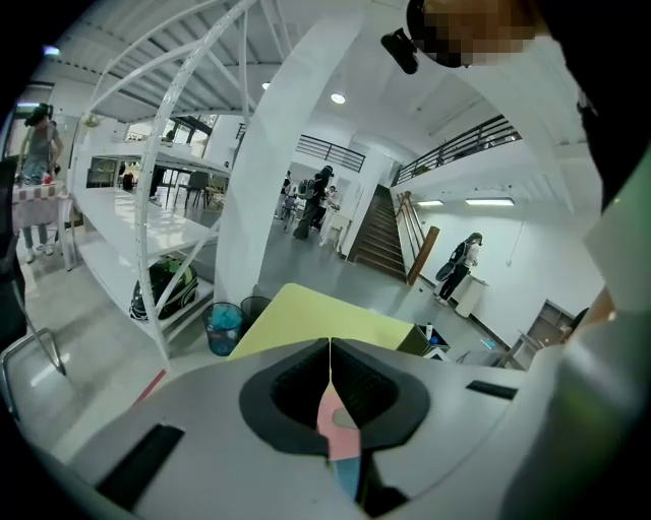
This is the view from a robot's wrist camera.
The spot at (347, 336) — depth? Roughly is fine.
0.4 meters or so.
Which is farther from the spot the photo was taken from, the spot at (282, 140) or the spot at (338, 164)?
Looks like the spot at (338, 164).
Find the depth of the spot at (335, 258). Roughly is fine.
Roughly 2.7 meters from the viewpoint.
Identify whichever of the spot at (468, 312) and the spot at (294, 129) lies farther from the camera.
The spot at (468, 312) is further.
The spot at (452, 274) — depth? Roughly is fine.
Maybe 2.4 meters.
